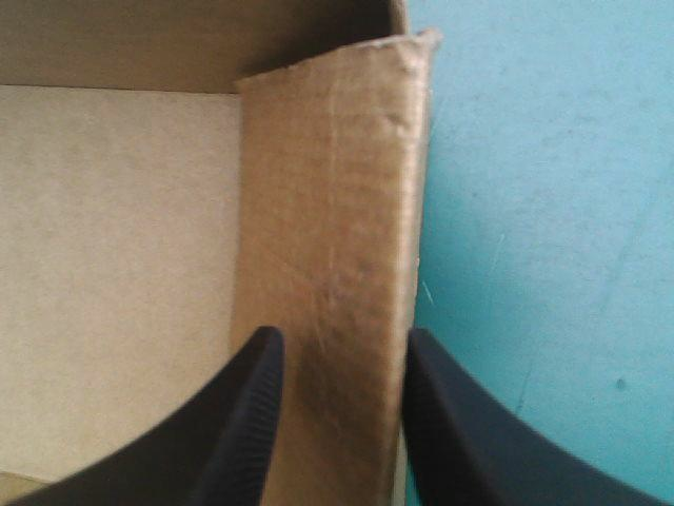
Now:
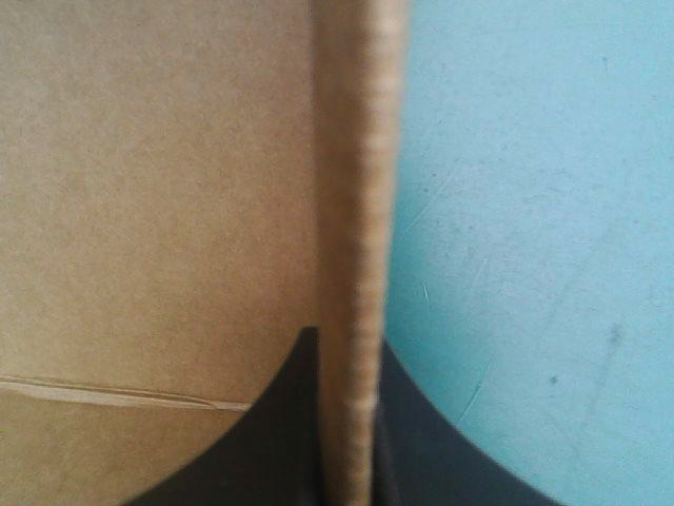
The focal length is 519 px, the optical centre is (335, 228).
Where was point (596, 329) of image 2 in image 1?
[672, 307]
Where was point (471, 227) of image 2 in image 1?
[476, 193]
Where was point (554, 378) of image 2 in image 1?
[621, 382]
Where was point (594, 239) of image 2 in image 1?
[654, 181]
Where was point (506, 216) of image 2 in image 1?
[522, 170]
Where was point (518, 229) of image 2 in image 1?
[543, 185]
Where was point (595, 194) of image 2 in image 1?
[648, 115]
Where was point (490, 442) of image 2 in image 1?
hidden
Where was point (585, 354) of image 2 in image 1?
[659, 344]
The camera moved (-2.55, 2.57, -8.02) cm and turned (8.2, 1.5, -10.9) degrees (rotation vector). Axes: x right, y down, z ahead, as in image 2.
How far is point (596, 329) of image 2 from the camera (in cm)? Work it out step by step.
In image 1: (672, 307)
Lens distortion: small
With the camera's turn undone = (672, 307) rotated by (-8.2, -1.5, 10.9) degrees = (638, 447)
Parallax in y = 447 - 329 = 118 px
Pixels from centre = 447 - 228 = 219 px
Depth = (focal length * move down - pixels from centre * move ahead) / parallax = (519 * 2.57 - 219 * (-8.02)) / 118 = (1333.83 - (-1756.38)) / 118 = 3090.21 / 118 = 26.2 cm
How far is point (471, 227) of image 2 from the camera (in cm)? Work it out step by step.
In image 1: (476, 193)
Lens distortion: small
With the camera's turn undone = (476, 193) rotated by (-8.2, -1.5, 10.9) degrees = (459, 293)
Parallax in y = 293 - 227 = 66 px
Pixels from centre = 293 - 228 = 65 px
Depth = (focal length * move down - pixels from centre * move ahead) / parallax = (519 * 2.57 - 65 * (-8.02)) / 66 = (1333.83 - (-521.3)) / 66 = 1855.13 / 66 = 28.1 cm
